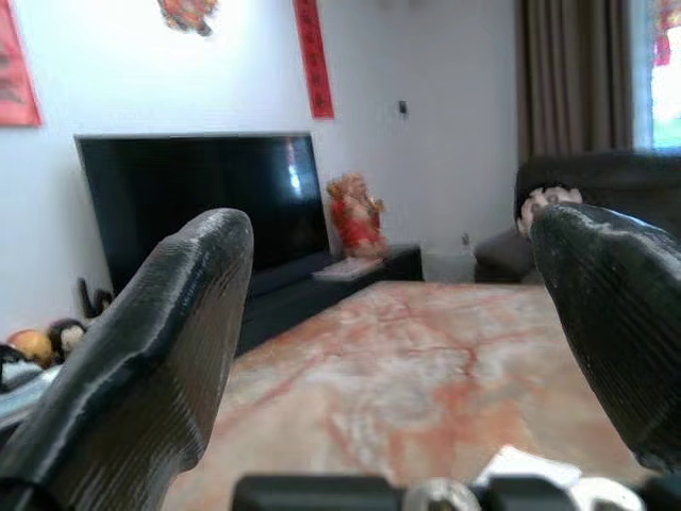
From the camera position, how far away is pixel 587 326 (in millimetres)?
79

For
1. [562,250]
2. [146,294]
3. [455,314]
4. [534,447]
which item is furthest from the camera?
[455,314]

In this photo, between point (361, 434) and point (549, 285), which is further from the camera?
point (361, 434)

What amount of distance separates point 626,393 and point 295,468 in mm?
398

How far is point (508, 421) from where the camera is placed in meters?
0.432

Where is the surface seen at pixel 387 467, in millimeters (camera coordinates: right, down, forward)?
(45, 199, 392)

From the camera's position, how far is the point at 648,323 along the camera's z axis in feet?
0.207

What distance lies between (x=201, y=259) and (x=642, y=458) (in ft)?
0.262

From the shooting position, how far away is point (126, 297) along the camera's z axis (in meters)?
0.063

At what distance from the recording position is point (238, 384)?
617 millimetres

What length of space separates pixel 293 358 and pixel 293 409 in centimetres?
15.8

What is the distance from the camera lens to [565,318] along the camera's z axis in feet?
0.286

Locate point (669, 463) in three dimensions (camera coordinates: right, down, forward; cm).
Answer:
(5.1, 3.3, 6.6)

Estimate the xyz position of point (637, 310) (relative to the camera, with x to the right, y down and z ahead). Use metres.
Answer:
(0.045, 0.009, 0.065)

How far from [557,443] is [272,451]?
27.4 centimetres

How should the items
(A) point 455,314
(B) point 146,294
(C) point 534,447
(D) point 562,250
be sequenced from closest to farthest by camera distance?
(B) point 146,294
(D) point 562,250
(C) point 534,447
(A) point 455,314

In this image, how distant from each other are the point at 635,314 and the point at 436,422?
16.65 inches

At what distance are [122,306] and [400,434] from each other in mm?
428

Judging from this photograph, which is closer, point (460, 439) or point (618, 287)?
point (618, 287)

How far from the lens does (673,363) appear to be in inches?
2.38

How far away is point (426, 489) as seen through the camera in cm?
5.2

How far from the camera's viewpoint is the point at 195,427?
68 mm

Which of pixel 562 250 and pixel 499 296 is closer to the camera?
pixel 562 250
